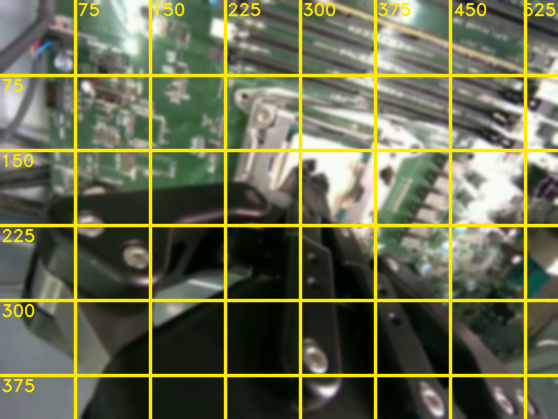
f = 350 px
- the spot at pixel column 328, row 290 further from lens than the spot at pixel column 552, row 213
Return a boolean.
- False
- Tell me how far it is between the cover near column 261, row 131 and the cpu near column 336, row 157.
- 41 mm.
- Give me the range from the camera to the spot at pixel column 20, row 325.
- 169 mm.
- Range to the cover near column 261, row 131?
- 178 mm.
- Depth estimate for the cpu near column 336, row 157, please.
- 180 mm.
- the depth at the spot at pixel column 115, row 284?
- 65 mm.
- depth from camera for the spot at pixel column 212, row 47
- 145 mm.
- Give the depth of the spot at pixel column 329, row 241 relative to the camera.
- 120 mm.
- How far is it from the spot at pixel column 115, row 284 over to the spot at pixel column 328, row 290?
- 48 mm.
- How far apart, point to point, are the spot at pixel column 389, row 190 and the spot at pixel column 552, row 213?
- 104 mm.
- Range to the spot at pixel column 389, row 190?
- 187 mm.
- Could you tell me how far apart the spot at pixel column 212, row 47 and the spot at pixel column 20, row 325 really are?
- 162 mm.
